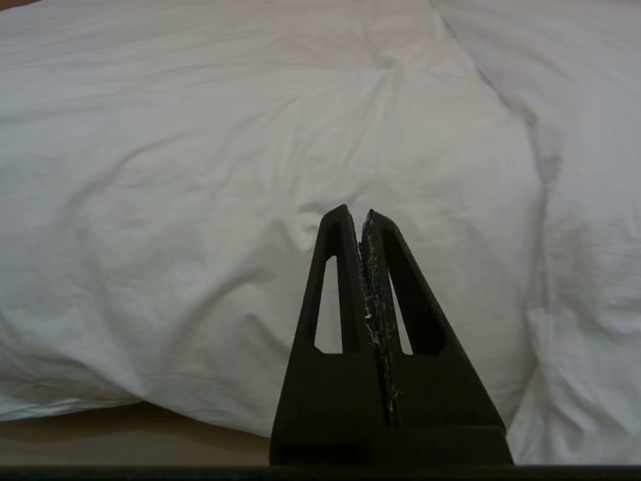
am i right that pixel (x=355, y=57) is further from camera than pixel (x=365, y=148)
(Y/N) Y
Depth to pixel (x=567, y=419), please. 42.6 centimeters
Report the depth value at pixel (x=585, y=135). 42.3 centimeters
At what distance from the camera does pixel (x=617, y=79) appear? 46.1 centimeters
